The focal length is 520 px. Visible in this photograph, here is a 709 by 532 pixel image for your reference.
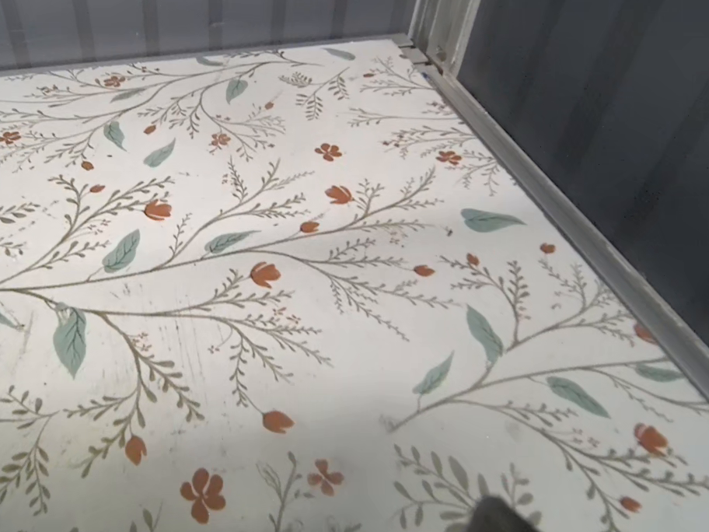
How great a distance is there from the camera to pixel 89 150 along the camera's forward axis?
11.90 inches

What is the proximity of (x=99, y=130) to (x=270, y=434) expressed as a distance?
22.6cm

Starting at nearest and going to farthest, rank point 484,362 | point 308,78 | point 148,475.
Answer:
point 148,475 → point 484,362 → point 308,78

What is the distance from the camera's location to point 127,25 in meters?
0.399

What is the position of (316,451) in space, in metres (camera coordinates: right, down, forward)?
(-0.017, 0.067, 0.211)

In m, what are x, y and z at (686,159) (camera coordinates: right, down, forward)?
(0.169, -0.056, 0.336)

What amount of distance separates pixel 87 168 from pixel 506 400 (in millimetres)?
250

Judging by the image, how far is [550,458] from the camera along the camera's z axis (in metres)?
0.231

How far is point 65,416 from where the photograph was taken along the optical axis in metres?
0.194

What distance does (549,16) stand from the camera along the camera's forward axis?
405mm

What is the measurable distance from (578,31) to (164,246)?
0.986 ft

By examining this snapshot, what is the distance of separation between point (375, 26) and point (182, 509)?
1.413 feet

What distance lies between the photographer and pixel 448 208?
12.61 inches

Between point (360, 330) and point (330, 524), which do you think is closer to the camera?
point (330, 524)

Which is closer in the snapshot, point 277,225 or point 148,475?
point 148,475

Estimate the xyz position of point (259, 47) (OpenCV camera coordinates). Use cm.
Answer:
(-8.7, -18.6, 46.0)

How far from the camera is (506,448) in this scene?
0.756 ft

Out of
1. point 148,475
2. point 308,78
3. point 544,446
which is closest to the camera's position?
point 148,475

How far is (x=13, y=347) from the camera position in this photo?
0.207 meters

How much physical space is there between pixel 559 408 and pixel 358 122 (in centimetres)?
20.3

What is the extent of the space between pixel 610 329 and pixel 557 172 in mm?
170

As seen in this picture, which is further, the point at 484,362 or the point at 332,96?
the point at 332,96

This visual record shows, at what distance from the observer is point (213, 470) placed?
19.7cm
